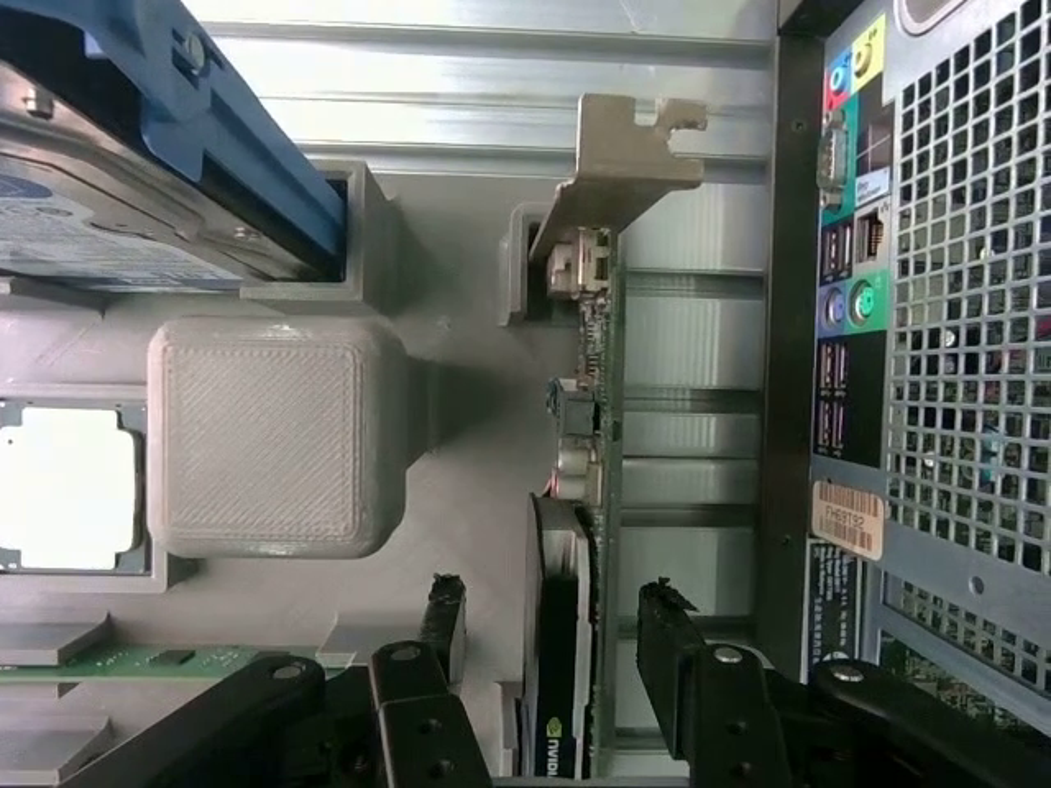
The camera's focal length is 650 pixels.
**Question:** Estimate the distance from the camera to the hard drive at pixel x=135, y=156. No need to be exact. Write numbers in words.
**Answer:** Nine centimetres.

